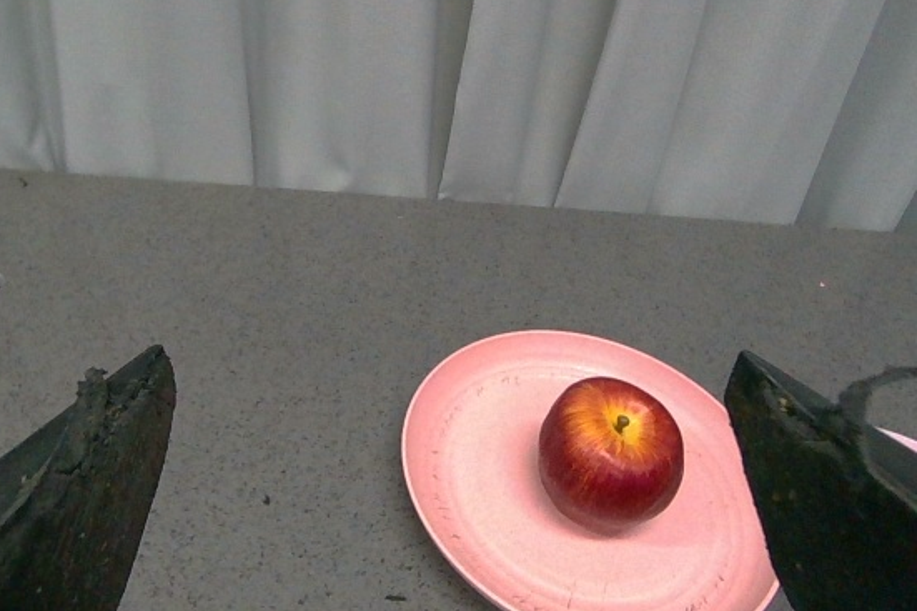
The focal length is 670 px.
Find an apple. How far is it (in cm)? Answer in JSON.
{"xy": [611, 443], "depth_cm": 35.9}
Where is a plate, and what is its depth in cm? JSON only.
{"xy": [689, 576], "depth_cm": 36.7}
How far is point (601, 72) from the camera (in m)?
0.633
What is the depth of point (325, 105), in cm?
67.6
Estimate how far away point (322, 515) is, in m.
0.393
